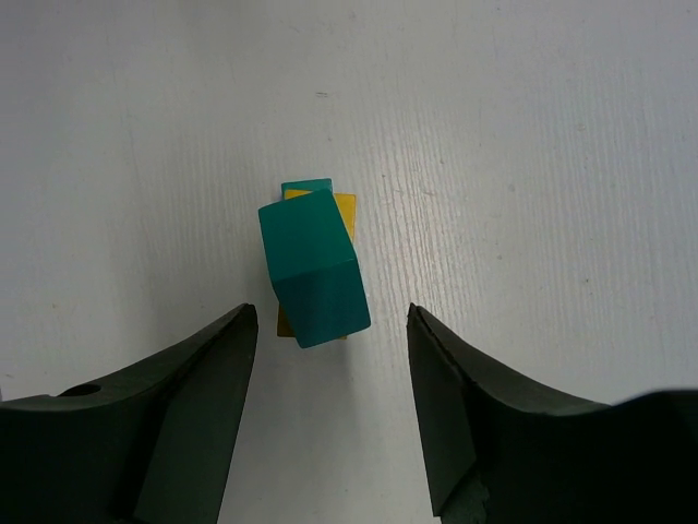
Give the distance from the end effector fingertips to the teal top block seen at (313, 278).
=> 31 mm.
